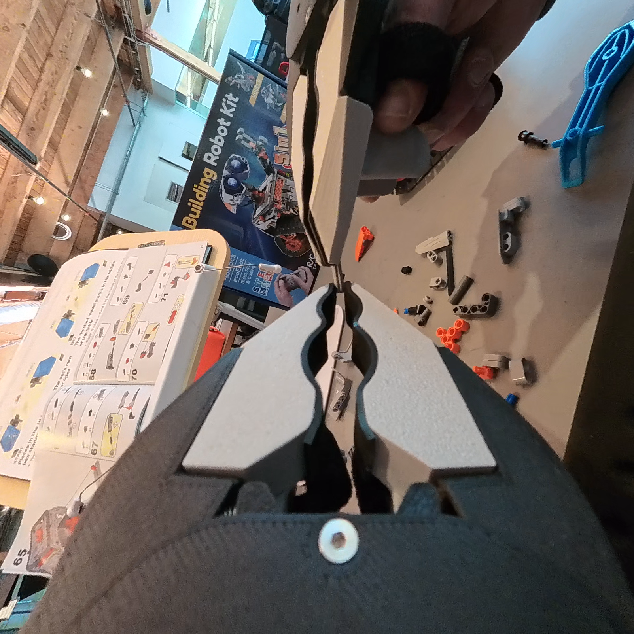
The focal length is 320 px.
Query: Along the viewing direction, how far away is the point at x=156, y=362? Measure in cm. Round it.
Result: 35 cm
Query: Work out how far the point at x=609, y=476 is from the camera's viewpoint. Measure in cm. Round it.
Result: 12 cm
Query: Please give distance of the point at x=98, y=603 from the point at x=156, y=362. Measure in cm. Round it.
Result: 33 cm
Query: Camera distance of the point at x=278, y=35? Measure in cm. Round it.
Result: 305 cm
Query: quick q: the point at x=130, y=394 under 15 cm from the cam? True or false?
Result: false
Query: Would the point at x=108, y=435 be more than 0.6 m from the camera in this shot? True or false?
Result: false
